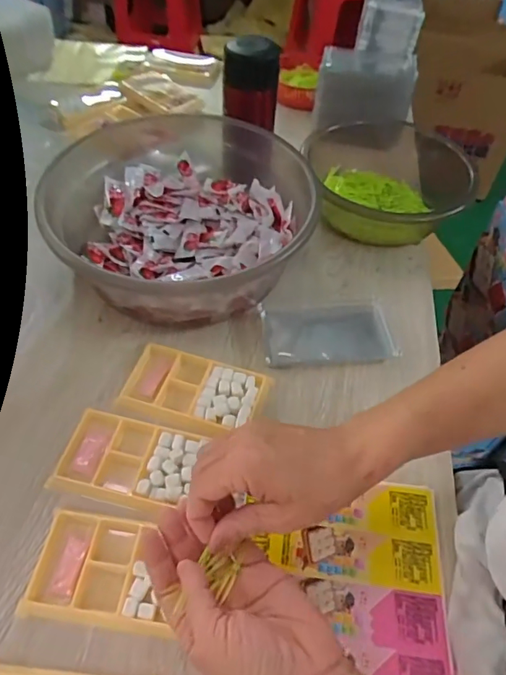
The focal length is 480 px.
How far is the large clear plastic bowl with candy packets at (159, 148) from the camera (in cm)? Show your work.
Edges: (34, 215), (318, 215)
True span ≈ 32.3 cm
Apparent span = 318 − 34 = 284 px
Distance from the camera = focal length × true span / apparent span = 480 × 32.3 / 284 = 54.6 cm
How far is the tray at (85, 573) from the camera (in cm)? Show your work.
Edges: (16, 608), (171, 633)
True span ≈ 11.9 cm
Apparent span = √((171 − 16)² + (633 − 608)²) = 157 px
Distance from the camera = focal length × true span / apparent span = 480 × 11.9 / 157 = 36.4 cm
